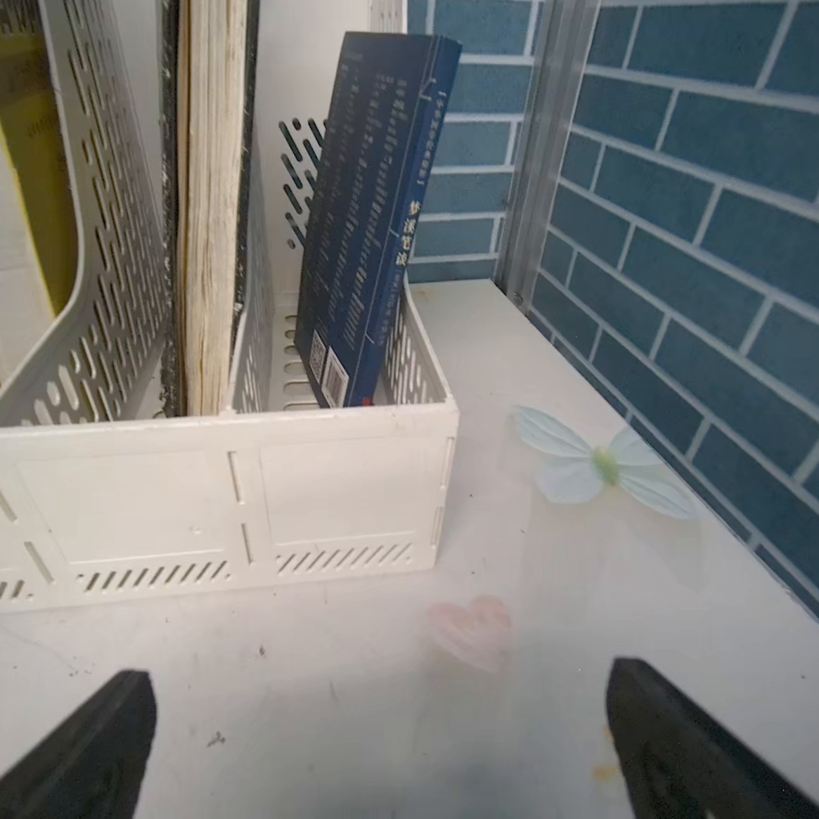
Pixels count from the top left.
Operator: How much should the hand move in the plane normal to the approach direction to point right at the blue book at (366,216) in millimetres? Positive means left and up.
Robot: 1, 62
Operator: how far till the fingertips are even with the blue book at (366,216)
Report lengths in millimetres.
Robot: 191
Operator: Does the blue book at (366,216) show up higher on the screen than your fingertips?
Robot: yes
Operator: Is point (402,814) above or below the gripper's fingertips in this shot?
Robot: below
